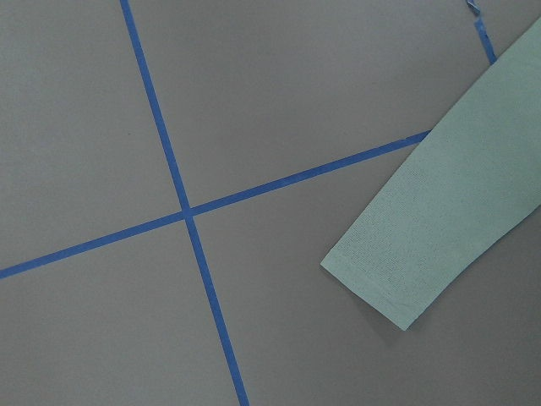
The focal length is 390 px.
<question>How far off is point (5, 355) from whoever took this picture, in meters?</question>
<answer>0.452 m.</answer>
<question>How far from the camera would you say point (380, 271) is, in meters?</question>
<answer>0.443 m.</answer>
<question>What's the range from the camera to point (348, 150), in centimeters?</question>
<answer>46.2 cm.</answer>
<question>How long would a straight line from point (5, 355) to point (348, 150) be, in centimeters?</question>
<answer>46.5 cm.</answer>
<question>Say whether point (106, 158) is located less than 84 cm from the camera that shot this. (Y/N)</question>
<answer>Y.</answer>
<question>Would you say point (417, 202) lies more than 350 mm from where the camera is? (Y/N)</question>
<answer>Y.</answer>
